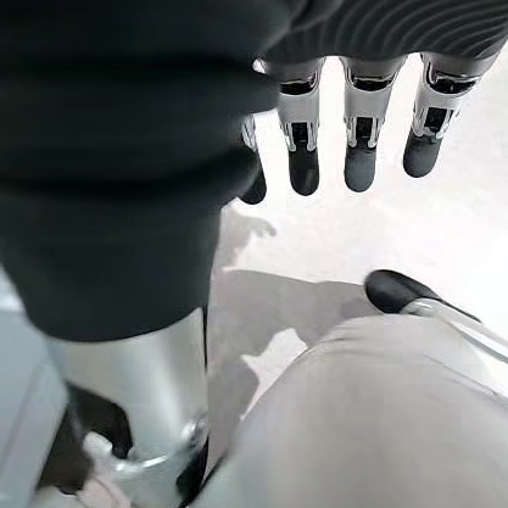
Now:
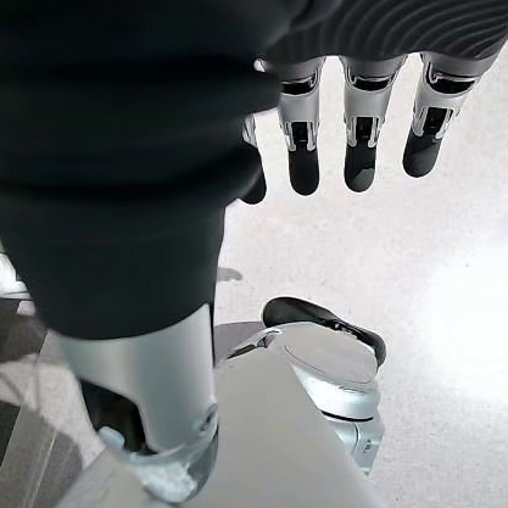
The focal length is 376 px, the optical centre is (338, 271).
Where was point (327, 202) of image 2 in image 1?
[438, 175]
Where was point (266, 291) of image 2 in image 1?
[366, 258]
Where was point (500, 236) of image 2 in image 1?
out of view
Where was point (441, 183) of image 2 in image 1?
out of view
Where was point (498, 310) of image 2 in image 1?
out of view
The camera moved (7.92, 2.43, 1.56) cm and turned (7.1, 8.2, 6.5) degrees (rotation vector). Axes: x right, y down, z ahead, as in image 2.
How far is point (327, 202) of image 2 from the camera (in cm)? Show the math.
Same point in image 1: (438, 175)
Lens distortion: small
With the camera's turn undone = (438, 175) rotated by (-7.1, -8.2, -6.5) degrees = (372, 218)
Parallax in x = 372 − 327 = 45 px
Pixels from centre = 372 − 338 = 34 px
Depth = (focal length × move right − pixels from centre × move ahead) ÷ parallax = (376 × 7.92 − 34 × 1.56) ÷ 45 = (2977.92 − 53.04) ÷ 45 = 2924.88 ÷ 45 = 65.0 cm
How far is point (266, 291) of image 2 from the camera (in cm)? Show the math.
Same point in image 1: (366, 258)
Lens distortion: small
With the camera's turn undone = (366, 258) rotated by (-7.1, -8.2, -6.5) degrees = (313, 305)
Parallax in x = 313 − 266 = 47 px
Pixels from centre = 313 − 338 = -25 px
Depth = (focal length × move right − pixels from centre × move ahead) ÷ parallax = (376 × 7.92 − (-25) × 1.56) ÷ 47 = (2977.92 − (-39)) ÷ 47 = 3016.92 ÷ 47 = 64.2 cm
